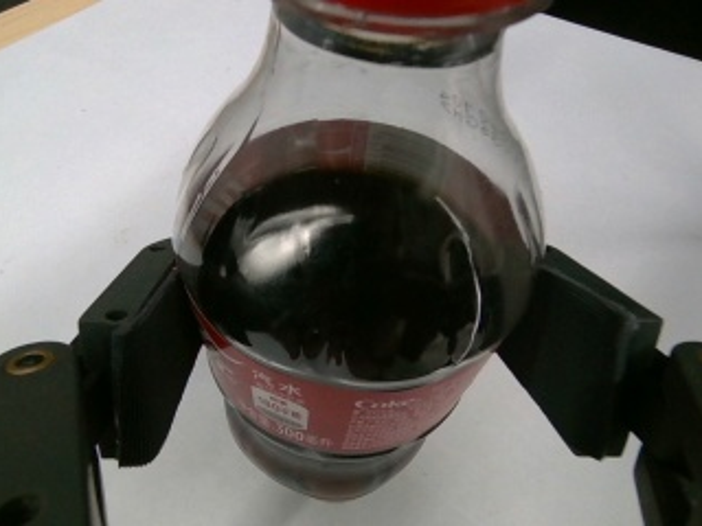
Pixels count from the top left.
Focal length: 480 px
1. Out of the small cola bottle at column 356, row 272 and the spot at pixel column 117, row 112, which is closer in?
The small cola bottle at column 356, row 272
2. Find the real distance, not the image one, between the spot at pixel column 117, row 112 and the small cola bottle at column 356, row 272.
Approximately 299 mm
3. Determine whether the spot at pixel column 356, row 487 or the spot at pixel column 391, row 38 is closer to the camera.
The spot at pixel column 391, row 38
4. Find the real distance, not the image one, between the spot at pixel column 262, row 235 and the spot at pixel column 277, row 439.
Approximately 48 mm
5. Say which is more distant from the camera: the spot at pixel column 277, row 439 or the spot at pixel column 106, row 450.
The spot at pixel column 277, row 439
